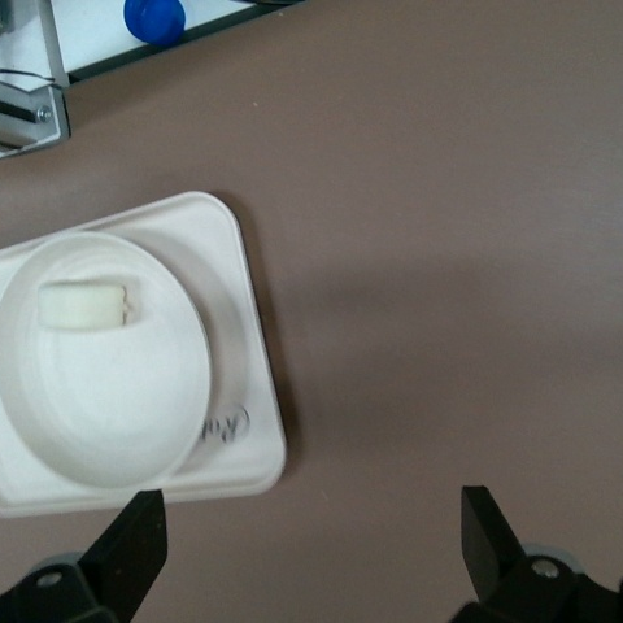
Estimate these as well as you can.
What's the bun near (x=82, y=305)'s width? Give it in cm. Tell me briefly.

The breadth of the bun near (x=82, y=305) is about 3.4 centimeters.

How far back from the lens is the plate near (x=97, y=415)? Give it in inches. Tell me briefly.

The plate near (x=97, y=415) has a depth from the camera of 16.0 inches.

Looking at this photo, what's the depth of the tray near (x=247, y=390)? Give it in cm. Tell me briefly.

Along the camera's viewing axis, the tray near (x=247, y=390) is 36.5 centimeters out.

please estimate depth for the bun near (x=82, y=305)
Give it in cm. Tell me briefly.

The z-distance from the camera to the bun near (x=82, y=305) is 37.4 centimeters.

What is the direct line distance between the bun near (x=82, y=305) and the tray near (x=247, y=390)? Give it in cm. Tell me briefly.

The distance of the bun near (x=82, y=305) from the tray near (x=247, y=390) is about 14.0 centimeters.

